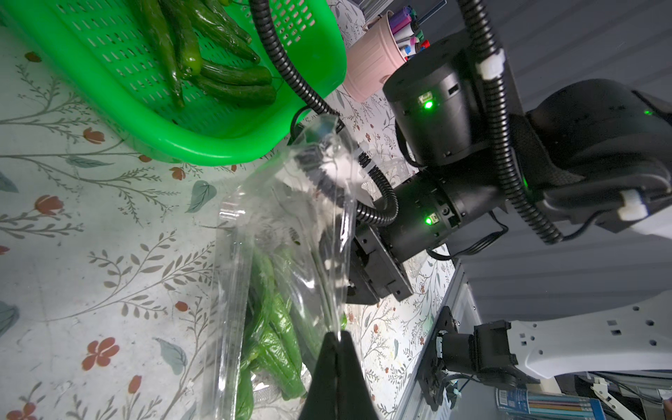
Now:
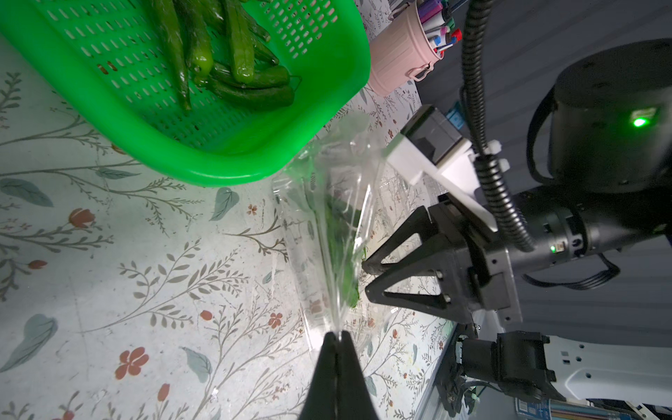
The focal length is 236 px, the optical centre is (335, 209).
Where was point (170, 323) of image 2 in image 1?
[143, 314]
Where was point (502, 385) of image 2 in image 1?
[480, 375]
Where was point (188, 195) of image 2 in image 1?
[163, 186]
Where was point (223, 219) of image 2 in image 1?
[200, 212]
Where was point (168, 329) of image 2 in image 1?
[140, 320]
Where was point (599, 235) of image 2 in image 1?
moved
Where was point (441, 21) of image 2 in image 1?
[410, 32]
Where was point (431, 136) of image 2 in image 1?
moved
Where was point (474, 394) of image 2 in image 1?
[455, 389]
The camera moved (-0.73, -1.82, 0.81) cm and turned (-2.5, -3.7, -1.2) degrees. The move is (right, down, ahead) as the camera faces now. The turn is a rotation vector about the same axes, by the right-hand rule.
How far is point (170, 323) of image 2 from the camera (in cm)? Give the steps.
In image 1: (143, 314)
Lens distortion: small
Without the rotation = (143, 314) rotated by (2.5, 3.7, 1.2) degrees = (168, 294)
Parallax in y = 294 - 323 = -29 px
Pixels from centre = 294 - 209 = 85 px
Depth = (focal length · move down - pixels from centre · move ahead) / parallax = (236 · (-1.82) - 85 · 0.81) / (-29) = (-429.52 - 68.85) / (-29) = -498.37 / (-29) = 17.2 cm
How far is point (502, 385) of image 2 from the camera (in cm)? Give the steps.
In image 1: (480, 375)
Lens distortion: small, but non-square pixels can throw off triangulation
Depth by eye ≈ 38.3 cm
